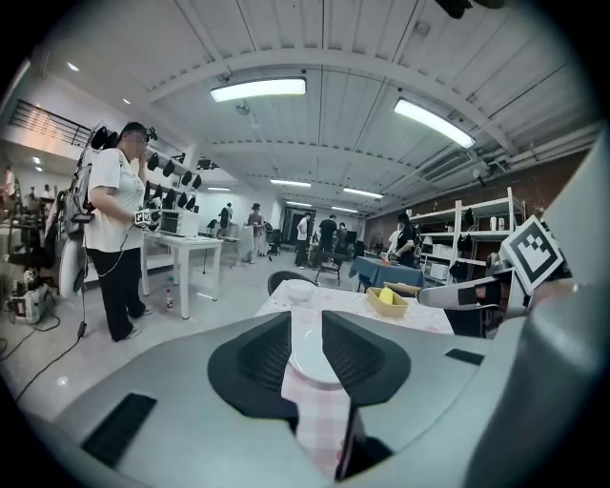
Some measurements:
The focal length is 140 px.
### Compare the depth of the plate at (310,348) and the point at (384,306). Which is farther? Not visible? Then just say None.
The point at (384,306)

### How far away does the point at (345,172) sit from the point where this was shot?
4.15 m

